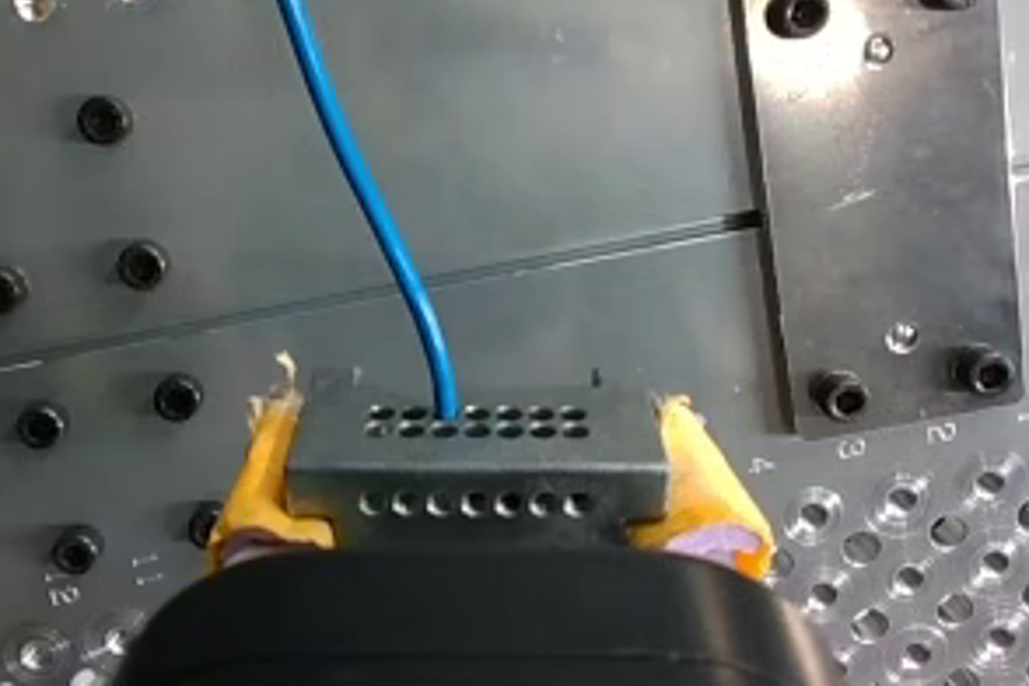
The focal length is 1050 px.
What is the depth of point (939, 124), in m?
0.21
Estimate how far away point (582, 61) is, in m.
0.21
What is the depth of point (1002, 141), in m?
0.22
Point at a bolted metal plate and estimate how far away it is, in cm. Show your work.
Pixel: (869, 64)
Endpoints: (762, 199), (1005, 168)
Size in pixels = sqrt((1005 - 762)^2 + (199 - 168)^2) = 245 px
Actual size ≈ 5.0 cm
Depth = focal length * actual size / size in pixels = 1050 * 5.0 / 245 = 21.4 cm
